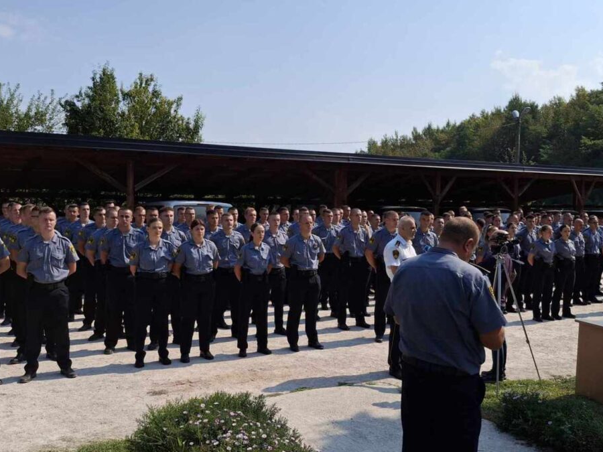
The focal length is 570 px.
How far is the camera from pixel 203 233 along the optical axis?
752 cm

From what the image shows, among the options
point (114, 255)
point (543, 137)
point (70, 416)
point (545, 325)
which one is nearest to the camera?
point (70, 416)

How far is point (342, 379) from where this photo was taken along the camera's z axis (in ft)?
21.5

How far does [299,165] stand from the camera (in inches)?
643

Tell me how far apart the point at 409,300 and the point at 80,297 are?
8.51 metres

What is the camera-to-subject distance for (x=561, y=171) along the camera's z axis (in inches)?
818

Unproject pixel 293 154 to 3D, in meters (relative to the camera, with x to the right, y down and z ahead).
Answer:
(-0.22, -1.96, 15.51)

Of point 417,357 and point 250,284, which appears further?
point 250,284

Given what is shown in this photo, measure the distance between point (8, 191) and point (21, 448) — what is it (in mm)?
17198

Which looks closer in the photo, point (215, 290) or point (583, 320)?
point (583, 320)

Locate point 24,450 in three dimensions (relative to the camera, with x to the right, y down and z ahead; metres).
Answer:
(-2.15, 1.75, 4.54)

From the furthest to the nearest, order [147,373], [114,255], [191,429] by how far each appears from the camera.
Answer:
[114,255] > [147,373] > [191,429]

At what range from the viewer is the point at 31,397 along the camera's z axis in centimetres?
591

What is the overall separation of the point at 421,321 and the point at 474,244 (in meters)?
0.54

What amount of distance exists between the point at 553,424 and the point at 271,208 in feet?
63.0

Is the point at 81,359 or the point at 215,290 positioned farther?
the point at 215,290

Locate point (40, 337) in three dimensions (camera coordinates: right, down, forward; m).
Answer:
(-2.96, 1.27, 6.62)

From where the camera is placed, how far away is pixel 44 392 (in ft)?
19.9

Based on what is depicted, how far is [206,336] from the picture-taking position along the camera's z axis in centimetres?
736

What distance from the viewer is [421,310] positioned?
3206 mm

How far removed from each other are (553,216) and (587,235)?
3087mm

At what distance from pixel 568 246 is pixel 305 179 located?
37.6 feet

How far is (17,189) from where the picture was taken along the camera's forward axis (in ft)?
66.2
